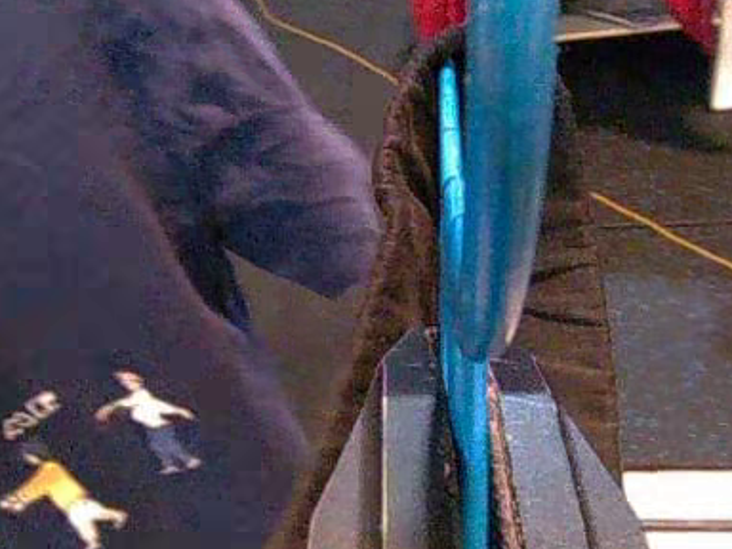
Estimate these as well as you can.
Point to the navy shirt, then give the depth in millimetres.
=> (2, 279), 312 millimeters
